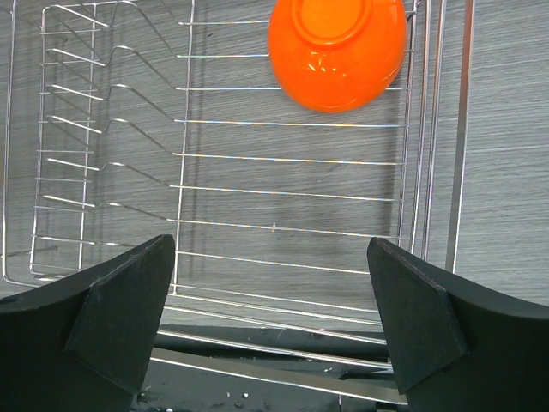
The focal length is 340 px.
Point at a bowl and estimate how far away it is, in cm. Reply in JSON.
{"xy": [336, 51], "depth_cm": 22.1}
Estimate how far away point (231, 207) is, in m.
0.32
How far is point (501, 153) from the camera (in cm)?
26.9
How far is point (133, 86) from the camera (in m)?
0.35
